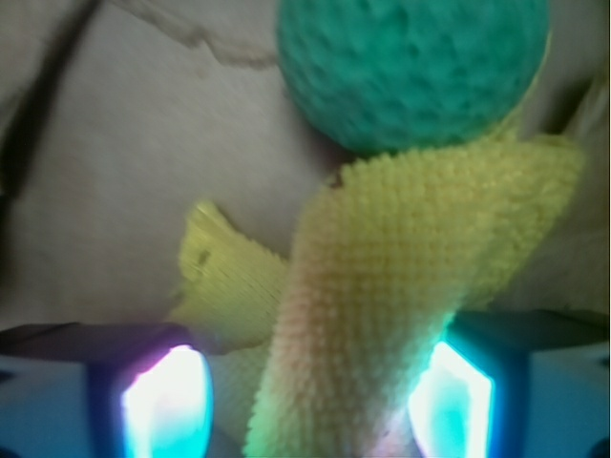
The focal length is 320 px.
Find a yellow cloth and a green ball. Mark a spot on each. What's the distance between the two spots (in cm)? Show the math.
Yellow cloth: pixel (381, 286), depth ≈ 5.8 cm
Green ball: pixel (410, 67), depth ≈ 4.0 cm
Difference across the image ≈ 3.1 cm
Depth difference = 5.8 − 4.0 = 1.8 cm
Distance = √(difference across the image² + depth difference²) = √(3.1² + 1.8²) = 3.6 cm
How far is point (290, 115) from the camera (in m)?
0.068
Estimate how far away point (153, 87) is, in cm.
6.6
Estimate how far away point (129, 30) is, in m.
0.063
